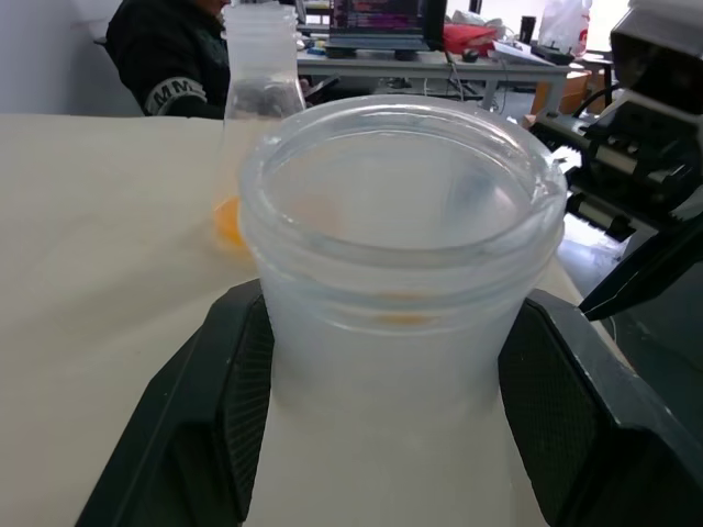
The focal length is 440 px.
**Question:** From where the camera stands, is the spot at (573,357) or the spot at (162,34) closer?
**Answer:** Of the two, the spot at (573,357) and the spot at (162,34), the one nearest the camera is the spot at (573,357).

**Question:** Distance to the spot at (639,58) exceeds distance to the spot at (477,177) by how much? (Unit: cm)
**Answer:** The range offset of the spot at (639,58) beyond the spot at (477,177) is 9.5 centimetres.

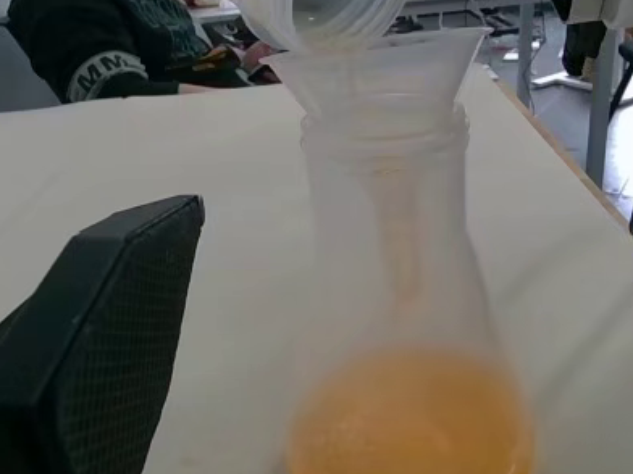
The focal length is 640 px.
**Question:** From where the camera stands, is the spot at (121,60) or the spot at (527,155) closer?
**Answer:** Of the two, the spot at (121,60) and the spot at (527,155), the one nearest the camera is the spot at (527,155).

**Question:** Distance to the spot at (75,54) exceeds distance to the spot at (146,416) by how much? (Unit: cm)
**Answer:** The range offset of the spot at (75,54) beyond the spot at (146,416) is 82.7 centimetres.

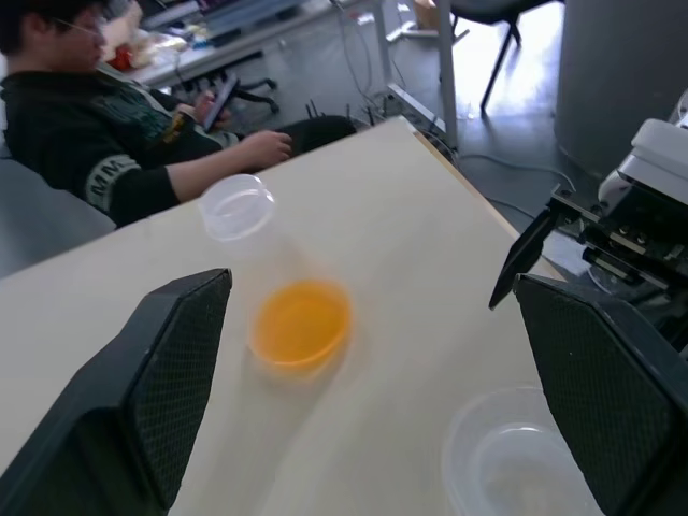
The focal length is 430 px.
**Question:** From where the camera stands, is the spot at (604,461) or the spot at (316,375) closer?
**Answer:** Of the two, the spot at (604,461) and the spot at (316,375), the one nearest the camera is the spot at (604,461).

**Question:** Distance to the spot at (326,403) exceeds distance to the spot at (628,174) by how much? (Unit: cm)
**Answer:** The range offset of the spot at (326,403) beyond the spot at (628,174) is 16.6 centimetres.

